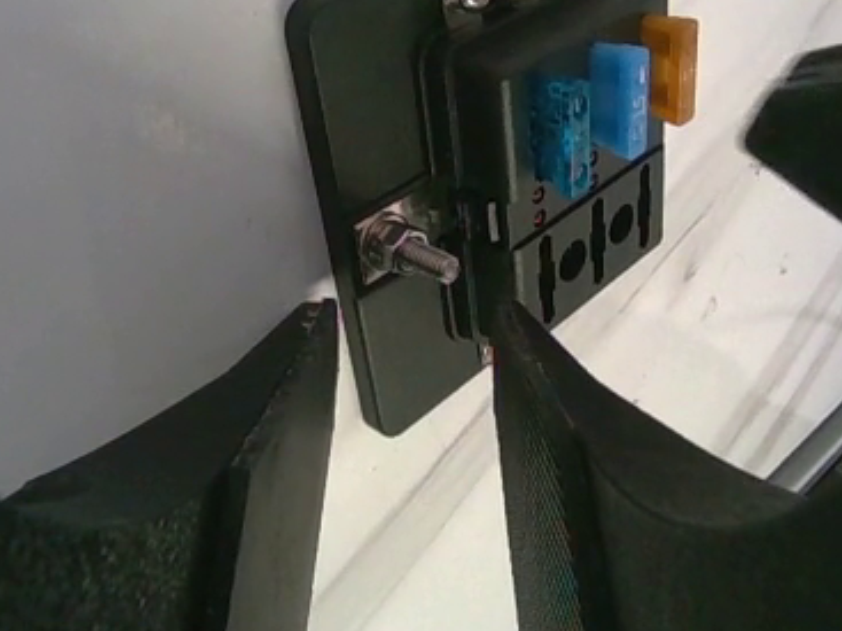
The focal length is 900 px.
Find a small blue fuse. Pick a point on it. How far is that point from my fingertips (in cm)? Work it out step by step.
Where the fingertips would meet: at (375, 311), depth ~ 15.0 cm
Small blue fuse: at (620, 67), depth ~ 14.4 cm
Ahead = object depth - fingertip depth = 14.4 - 15.0 = -0.6 cm
Right of the fingertips ~ 3.9 cm
Down from the fingertips ~ -4.0 cm
Distance = sqrt(ahead**2 + right**2 + down**2) = sqrt((-0.6)**2 + 3.9**2 + (-4.0)**2) = 5.6 cm
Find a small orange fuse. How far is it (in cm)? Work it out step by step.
Location: (671, 37)
Edge pixels: (666, 120), (670, 16)
Apparent span = sqrt((670 - 666)**2 + (120 - 16)**2) = 104 px
Actual span ~ 1.8 cm
Depth = focal length * actual span / apparent span = 900 * 1.8 / 104 = 15.6 cm
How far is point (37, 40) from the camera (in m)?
0.105
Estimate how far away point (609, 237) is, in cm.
16.9
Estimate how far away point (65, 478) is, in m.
0.078
